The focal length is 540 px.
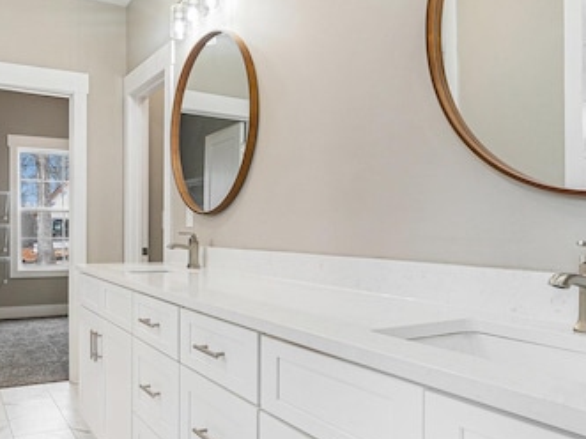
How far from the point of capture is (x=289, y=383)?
1.07 metres

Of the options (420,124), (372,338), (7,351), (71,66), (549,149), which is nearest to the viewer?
(372,338)

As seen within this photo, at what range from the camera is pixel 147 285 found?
1.79 m

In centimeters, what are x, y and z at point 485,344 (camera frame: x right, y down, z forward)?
(42, 27, 121)

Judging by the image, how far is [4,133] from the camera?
233 inches

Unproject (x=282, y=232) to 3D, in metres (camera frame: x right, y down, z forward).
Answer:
(-0.05, 0.05, 2.09)

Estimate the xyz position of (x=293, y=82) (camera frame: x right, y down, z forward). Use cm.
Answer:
(-1, -51, 204)

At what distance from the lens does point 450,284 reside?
1401mm

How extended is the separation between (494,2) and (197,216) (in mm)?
1771

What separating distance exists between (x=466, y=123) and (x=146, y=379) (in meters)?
1.26

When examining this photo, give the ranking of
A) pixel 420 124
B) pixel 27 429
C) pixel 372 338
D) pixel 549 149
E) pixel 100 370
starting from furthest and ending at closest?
pixel 27 429 > pixel 100 370 > pixel 420 124 > pixel 549 149 > pixel 372 338

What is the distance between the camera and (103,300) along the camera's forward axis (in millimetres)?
2232

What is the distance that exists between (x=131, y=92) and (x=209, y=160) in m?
1.45

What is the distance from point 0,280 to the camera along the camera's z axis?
587 centimetres

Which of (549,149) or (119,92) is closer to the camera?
(549,149)

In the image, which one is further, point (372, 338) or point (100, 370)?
point (100, 370)

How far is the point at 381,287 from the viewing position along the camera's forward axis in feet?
5.27

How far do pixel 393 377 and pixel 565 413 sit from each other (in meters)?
0.27

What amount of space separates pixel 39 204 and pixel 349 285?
545 centimetres

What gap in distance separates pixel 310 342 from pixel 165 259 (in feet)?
7.14

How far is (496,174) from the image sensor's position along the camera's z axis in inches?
52.3

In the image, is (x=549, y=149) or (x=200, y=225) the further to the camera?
(x=200, y=225)

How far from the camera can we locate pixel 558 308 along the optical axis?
1.17 meters
